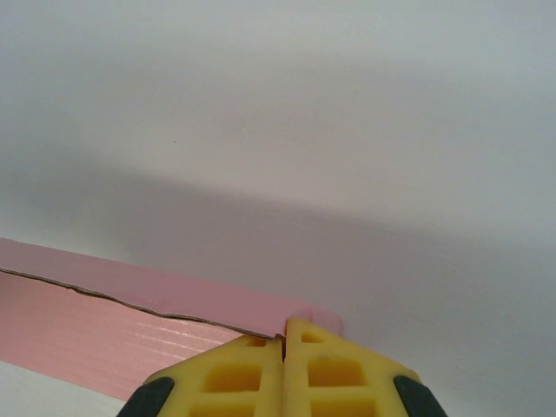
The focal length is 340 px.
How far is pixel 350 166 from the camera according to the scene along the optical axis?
236 millimetres

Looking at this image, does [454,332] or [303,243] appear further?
[303,243]

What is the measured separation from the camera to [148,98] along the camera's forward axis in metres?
0.308

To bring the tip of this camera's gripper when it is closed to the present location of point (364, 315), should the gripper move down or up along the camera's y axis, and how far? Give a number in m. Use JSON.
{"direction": "down", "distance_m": 0.028}

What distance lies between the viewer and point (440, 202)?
0.212 metres

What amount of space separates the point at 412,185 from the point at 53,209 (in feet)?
0.950

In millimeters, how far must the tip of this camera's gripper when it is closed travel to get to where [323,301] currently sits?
119

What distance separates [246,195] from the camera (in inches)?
9.73

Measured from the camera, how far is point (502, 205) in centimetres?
20.2

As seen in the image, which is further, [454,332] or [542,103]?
[542,103]

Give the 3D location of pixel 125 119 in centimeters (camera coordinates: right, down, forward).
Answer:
(-14.0, -8.0, 30.6)

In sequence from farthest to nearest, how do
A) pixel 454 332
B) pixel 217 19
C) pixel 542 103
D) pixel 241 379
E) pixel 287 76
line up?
1. pixel 217 19
2. pixel 287 76
3. pixel 542 103
4. pixel 454 332
5. pixel 241 379

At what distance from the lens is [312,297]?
210 millimetres

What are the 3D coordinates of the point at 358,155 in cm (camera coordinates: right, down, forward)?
(5.5, -3.7, 23.7)

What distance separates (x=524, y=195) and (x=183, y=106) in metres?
0.260

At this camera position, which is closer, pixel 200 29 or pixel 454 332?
pixel 454 332

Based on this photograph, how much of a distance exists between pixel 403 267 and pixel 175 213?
16.6 centimetres

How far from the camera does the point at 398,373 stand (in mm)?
65

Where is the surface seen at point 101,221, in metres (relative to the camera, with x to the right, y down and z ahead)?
(-0.144, 0.011, 0.272)

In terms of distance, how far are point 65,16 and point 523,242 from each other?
1.634ft

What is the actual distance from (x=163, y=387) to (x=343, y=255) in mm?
166

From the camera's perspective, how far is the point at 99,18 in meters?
0.372

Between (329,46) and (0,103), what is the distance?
13.87 inches

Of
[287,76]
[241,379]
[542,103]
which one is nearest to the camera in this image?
[241,379]

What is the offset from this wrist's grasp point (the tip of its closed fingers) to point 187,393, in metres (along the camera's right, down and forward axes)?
(-0.017, -0.003, -0.035)

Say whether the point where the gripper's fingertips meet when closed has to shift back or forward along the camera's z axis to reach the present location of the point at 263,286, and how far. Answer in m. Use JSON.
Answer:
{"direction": "forward", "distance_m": 0.126}

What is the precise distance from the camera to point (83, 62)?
0.352 m
